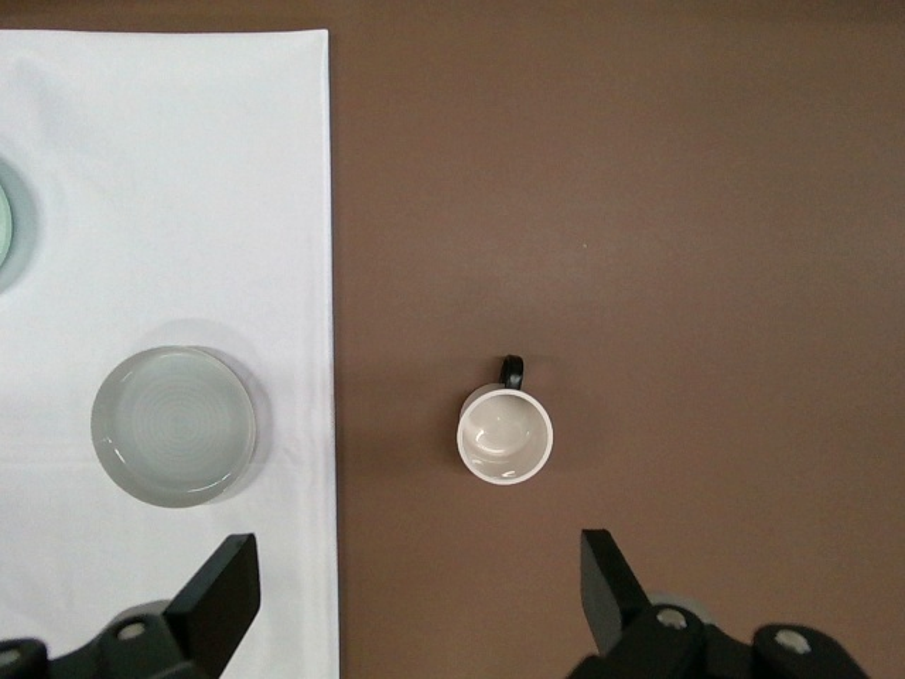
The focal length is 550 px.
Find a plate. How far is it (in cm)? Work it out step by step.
Position in the image: (171, 413)
Edge pixels: (137, 354), (209, 498)
Apparent size = sqrt((209 - 137)^2 + (498 - 354)^2) = 161 px
Actual size: about 18.3 cm
Distance = focal length * actual size / apparent size = 550 * 18.3 / 161 = 62.5 cm
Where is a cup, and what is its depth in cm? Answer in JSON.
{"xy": [504, 437], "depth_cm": 62.1}
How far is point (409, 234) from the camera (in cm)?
60.9
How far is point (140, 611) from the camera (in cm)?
10.8
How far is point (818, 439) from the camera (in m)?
0.623
